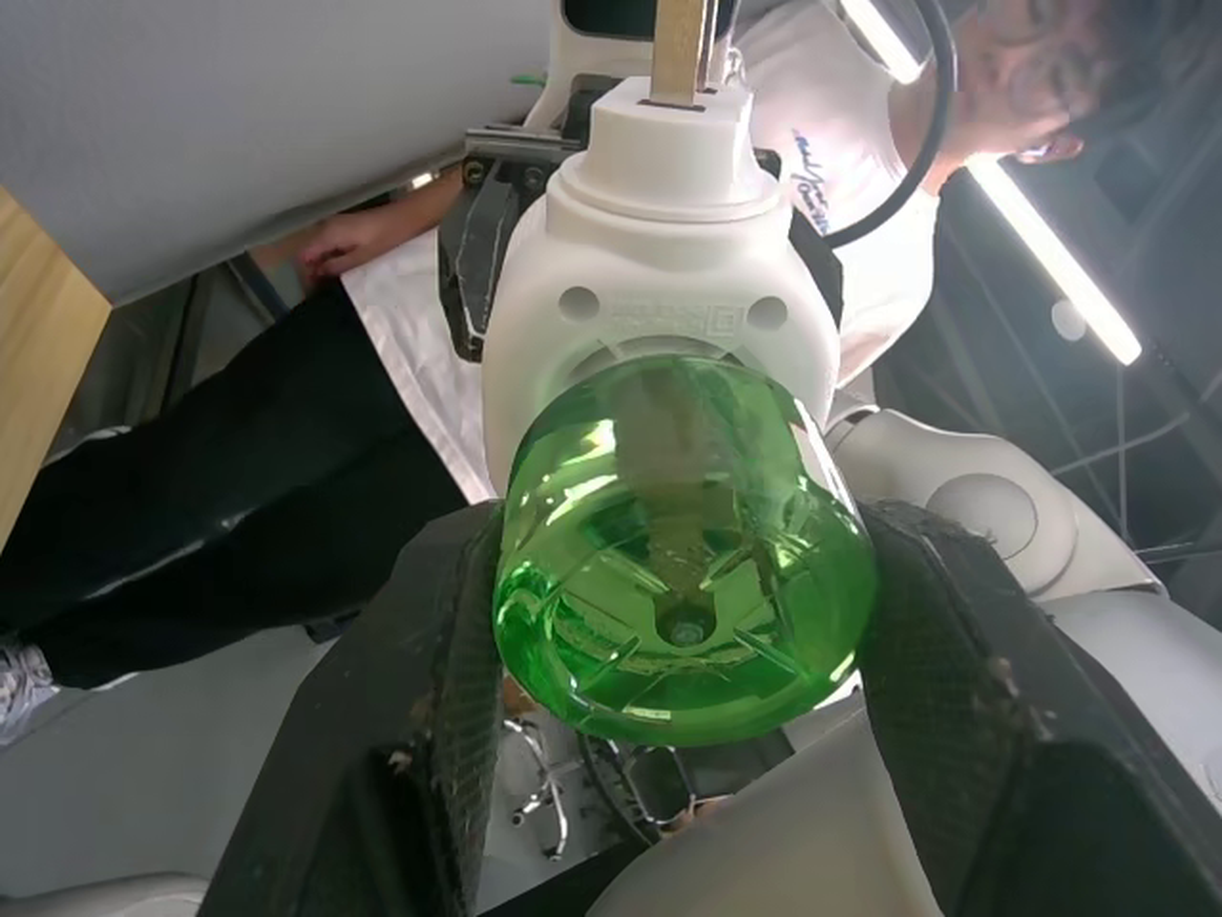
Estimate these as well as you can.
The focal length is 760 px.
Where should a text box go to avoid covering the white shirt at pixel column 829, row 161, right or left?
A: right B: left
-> B
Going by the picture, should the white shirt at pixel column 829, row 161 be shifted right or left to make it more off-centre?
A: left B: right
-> B
